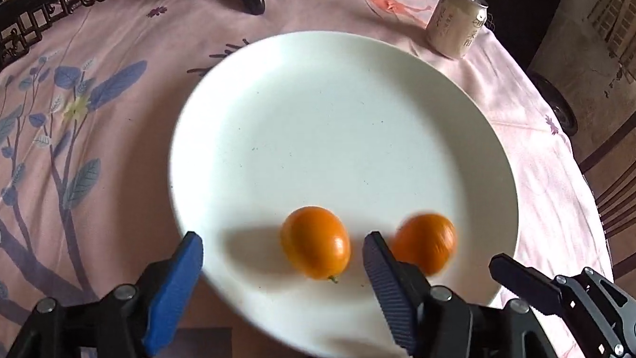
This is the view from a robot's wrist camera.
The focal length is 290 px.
The white oval plate has a depth from the camera of 226mm.
To fit around the orange-yellow fruit at x=314, y=238, the fingers should spread 33mm.
